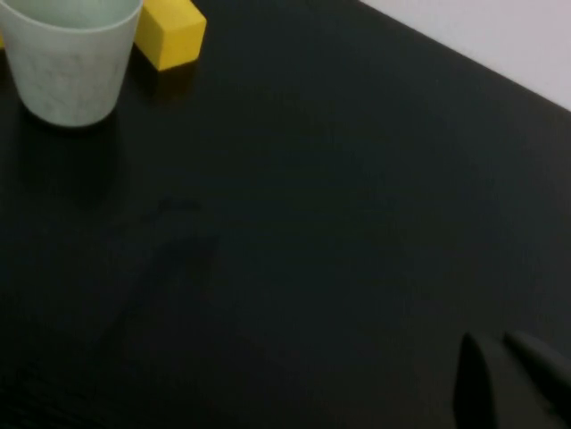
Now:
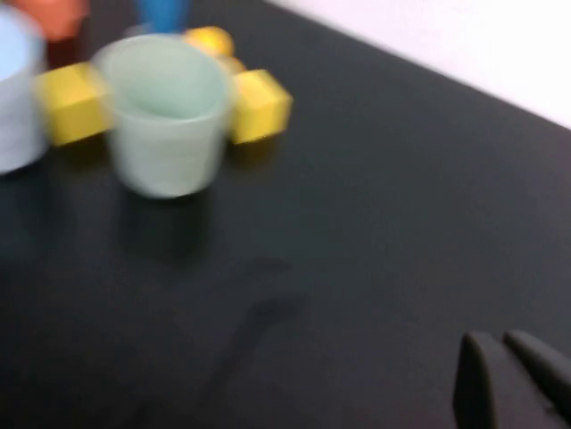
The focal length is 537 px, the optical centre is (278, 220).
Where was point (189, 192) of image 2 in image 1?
[93, 122]
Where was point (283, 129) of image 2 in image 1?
[202, 57]
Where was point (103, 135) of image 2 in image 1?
out of view
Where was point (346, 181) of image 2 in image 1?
[270, 117]
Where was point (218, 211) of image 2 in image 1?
[126, 144]
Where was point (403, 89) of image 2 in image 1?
[332, 24]
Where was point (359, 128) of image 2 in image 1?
[286, 61]
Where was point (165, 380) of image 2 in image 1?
[62, 327]
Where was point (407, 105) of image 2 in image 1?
[336, 41]
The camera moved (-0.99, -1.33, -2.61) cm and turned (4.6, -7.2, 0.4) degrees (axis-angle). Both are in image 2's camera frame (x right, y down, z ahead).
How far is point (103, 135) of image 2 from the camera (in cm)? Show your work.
Match in image 1: out of view, so can't triangulate
Depth by eye ~ 40.5 cm
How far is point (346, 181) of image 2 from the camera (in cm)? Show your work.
Match in image 1: (270, 117)
Lens distortion: small
Without the rotation = (270, 117) rotated by (-4.6, 7.2, -0.4) degrees = (337, 161)
Disparity in y = 161 - 181 = -20 px
Pixels from centre = 161 - 220 = -59 px
Depth = (focal length * move down - pixels from centre * move ahead) / disparity = (537 * (-1.33) - (-59) * (-2.61)) / (-20) = (-714.21 - 153.99) / (-20) = -868.2 / (-20) = 43.4 cm
